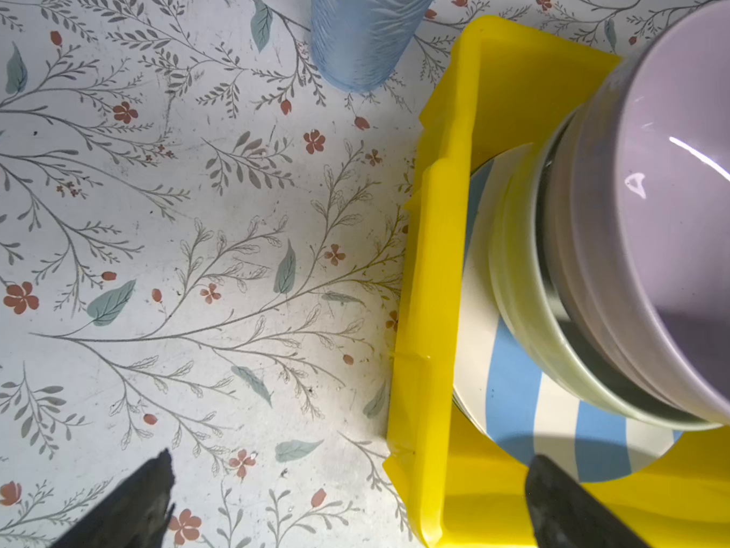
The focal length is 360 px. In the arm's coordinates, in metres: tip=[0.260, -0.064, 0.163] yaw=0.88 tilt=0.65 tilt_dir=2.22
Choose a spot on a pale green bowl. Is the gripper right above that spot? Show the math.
Pale green bowl: pixel (521, 261)
Going straight down, the gripper lands at: (302, 391)
Error right in the picture ≈ 0.088 m
Error up in the picture ≈ 0.065 m
Picture right, in the arm's axes = (cos(yaw), sin(yaw)) = (cos(0.88), sin(0.88)) = (0.637, 0.771)
Picture up, in the arm's axes = (-sin(yaw), cos(yaw)) = (-0.771, 0.637)
Move = error right * picture right + error up * picture up = 0.088 * (0.637, 0.771) + 0.065 * (-0.771, 0.637) = (0.006, 0.109) m
Target = tip + move = (0.260, -0.064) + (0.006, 0.109) = (0.266, 0.045) m
Distance to move = sqrt(0.006^2 + 0.109^2) = 0.109 m
Lined up (within 0.02 m)? 0.109 >= 0.02, so no
